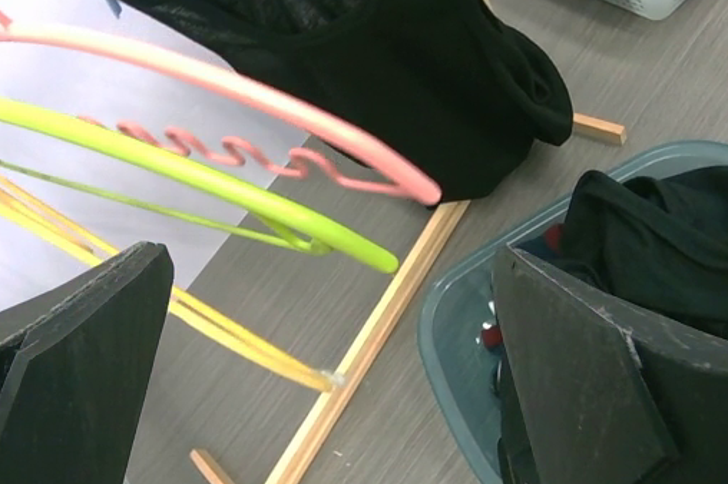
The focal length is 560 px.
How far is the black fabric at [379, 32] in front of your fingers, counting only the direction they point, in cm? 28.8 centimeters
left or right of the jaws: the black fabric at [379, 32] right
